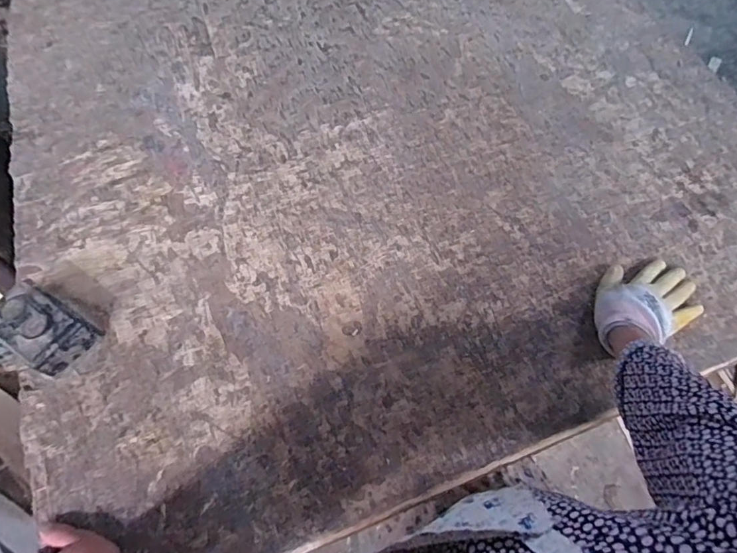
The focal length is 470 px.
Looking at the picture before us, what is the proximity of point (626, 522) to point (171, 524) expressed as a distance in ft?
1.59

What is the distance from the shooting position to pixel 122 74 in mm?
893

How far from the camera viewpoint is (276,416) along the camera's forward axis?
61.0cm

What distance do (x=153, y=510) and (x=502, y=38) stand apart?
3.299ft

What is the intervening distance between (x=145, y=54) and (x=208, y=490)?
80.0 centimetres

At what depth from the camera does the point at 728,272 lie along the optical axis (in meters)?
0.69

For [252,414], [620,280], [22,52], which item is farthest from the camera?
[22,52]

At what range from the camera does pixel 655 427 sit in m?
0.45

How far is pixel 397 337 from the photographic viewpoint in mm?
651

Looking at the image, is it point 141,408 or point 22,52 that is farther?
point 22,52

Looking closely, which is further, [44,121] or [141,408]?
[44,121]

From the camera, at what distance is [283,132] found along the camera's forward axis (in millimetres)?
822

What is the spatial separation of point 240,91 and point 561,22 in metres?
0.70

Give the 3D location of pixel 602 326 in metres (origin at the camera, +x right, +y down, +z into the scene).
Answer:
(0.323, 0.067, 0.625)

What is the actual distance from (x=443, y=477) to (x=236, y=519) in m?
0.25

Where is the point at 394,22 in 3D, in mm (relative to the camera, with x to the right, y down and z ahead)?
(56, -542, 962)

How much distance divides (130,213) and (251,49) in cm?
41.6

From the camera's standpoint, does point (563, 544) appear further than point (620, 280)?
No

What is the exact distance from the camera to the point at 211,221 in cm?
73.8

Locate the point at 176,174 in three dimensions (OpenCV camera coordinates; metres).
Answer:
(-0.313, -0.171, 0.784)

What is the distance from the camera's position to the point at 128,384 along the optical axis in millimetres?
634

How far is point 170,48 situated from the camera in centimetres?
92.6

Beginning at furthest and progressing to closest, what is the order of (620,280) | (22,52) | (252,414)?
(22,52)
(620,280)
(252,414)
